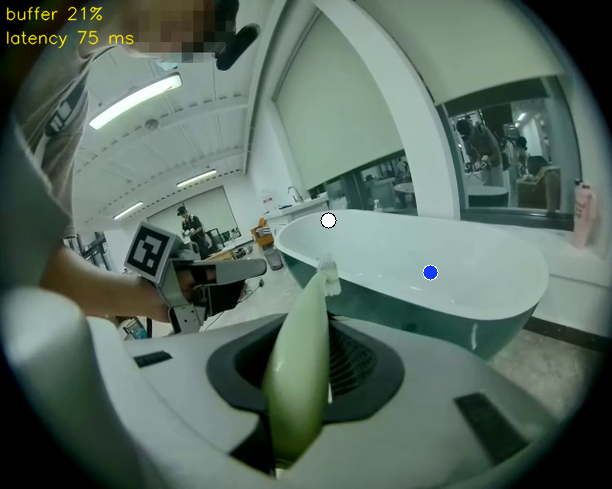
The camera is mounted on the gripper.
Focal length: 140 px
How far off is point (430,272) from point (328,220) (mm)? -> 778mm
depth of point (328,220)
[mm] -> 1122mm
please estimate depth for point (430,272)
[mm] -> 626mm
